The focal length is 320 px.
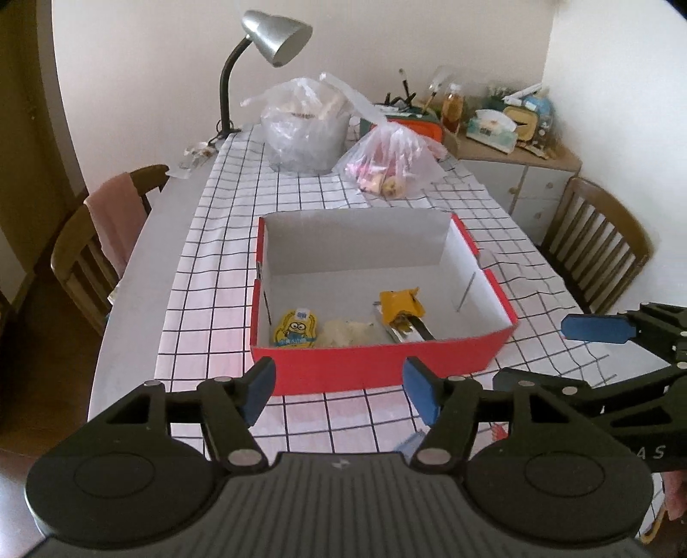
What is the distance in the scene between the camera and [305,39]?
2.047 feet

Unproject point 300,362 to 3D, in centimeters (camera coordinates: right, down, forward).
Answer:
(-3.8, 7.1, 29.2)

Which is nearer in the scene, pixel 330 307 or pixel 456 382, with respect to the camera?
pixel 456 382

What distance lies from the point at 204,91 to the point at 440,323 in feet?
3.193

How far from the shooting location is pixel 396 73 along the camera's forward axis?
0.911m

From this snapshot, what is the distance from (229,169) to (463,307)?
61.7 cm

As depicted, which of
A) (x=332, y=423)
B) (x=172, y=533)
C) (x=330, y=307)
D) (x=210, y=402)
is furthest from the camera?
(x=330, y=307)

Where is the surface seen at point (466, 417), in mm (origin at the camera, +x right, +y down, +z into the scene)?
(32, 34, 74)

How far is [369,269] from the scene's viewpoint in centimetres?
50.4

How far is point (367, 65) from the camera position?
87.8 cm

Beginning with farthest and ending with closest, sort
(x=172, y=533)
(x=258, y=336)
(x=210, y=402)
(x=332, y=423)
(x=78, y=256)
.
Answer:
(x=78, y=256) > (x=332, y=423) > (x=258, y=336) > (x=210, y=402) > (x=172, y=533)

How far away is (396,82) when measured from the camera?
935 mm

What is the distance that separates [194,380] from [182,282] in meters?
0.178

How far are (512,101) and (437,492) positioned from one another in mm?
1282

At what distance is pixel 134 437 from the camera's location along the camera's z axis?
0.189ft

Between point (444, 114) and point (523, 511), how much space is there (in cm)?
105.0

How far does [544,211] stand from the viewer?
1.037 metres

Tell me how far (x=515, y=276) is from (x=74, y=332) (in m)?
1.980

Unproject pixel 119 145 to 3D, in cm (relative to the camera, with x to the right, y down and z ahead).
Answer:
(-78.3, -49.8, 85.8)

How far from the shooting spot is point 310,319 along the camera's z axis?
417 mm

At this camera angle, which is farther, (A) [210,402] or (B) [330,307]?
(B) [330,307]

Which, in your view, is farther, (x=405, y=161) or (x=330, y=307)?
(x=405, y=161)

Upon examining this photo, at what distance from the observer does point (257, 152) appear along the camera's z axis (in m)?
0.792
